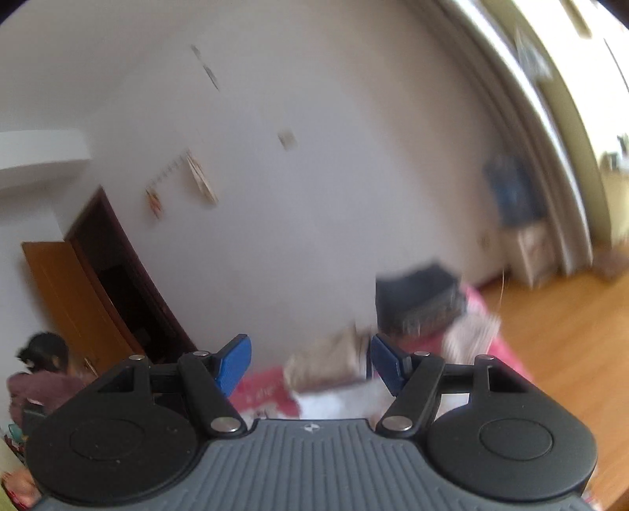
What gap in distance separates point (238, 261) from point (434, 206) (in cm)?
122.1

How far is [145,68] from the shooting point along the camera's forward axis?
1493 mm

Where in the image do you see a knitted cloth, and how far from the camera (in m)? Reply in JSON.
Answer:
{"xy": [470, 334], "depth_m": 0.674}

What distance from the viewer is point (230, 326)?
6.510 feet

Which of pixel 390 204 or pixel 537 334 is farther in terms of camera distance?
pixel 390 204

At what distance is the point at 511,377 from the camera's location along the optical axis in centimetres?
6.9

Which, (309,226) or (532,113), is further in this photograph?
(309,226)

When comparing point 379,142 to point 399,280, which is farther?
point 379,142

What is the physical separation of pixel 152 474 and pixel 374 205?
63.51 inches

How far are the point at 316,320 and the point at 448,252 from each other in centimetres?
91.6

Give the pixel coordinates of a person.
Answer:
(37, 377)

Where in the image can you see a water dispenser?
[519,220]

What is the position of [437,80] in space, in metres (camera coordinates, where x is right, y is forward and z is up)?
(0.695, 1.257, 1.038)

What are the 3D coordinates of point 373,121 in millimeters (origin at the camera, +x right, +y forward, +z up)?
(332, 1416, 796)

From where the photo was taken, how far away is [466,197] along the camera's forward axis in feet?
4.716

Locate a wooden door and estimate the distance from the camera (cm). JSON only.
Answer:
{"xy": [79, 311], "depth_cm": 174.6}

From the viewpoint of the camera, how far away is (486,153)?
4.359 feet

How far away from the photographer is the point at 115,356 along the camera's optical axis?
1.939m

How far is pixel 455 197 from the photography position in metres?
1.452

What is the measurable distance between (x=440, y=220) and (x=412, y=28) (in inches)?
45.88

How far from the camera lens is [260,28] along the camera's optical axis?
1.324 metres

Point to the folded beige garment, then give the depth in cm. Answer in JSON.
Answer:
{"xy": [326, 360], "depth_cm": 89.5}
